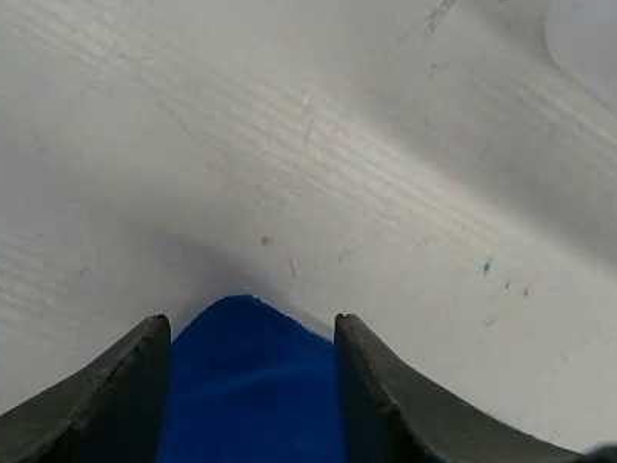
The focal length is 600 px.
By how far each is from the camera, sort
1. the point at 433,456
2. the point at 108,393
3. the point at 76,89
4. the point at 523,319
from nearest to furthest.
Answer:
the point at 433,456, the point at 108,393, the point at 76,89, the point at 523,319

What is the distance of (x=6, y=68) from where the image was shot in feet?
0.54

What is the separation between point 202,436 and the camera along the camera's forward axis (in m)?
0.19

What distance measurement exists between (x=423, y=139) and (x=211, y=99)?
0.07m

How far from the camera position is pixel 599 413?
0.23 metres

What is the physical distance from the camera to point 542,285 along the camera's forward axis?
21.4 centimetres

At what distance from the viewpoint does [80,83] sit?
0.17 meters

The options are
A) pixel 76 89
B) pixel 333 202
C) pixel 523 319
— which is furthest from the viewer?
pixel 523 319

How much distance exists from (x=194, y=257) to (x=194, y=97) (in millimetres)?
49

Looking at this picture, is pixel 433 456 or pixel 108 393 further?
pixel 108 393

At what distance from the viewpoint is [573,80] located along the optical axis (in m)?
0.20

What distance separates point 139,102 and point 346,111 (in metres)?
0.06

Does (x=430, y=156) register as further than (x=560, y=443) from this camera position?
No

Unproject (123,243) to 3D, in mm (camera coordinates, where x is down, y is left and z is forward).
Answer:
(4, 56, 180)

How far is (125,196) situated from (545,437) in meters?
0.17

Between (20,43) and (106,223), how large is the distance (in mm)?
56

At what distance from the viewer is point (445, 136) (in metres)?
0.20

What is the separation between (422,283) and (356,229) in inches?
1.19

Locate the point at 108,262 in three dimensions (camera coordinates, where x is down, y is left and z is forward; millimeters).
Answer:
(9, 61, 179)

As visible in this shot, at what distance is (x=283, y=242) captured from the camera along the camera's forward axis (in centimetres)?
19.1

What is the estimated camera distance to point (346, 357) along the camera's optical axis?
127 millimetres

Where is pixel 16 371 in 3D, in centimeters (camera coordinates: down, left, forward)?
(4.2, 8.9, 17.8)

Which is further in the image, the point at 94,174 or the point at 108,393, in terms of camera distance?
the point at 94,174
